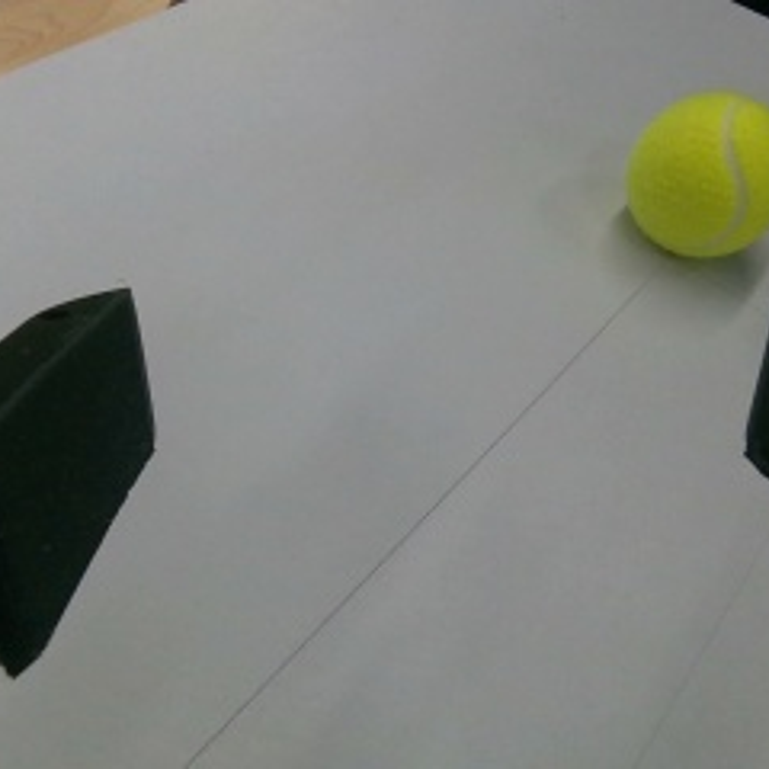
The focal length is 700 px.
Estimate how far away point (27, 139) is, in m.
0.313
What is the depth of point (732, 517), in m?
0.242
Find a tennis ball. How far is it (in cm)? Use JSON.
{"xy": [709, 174], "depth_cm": 26.7}
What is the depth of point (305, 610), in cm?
20.7
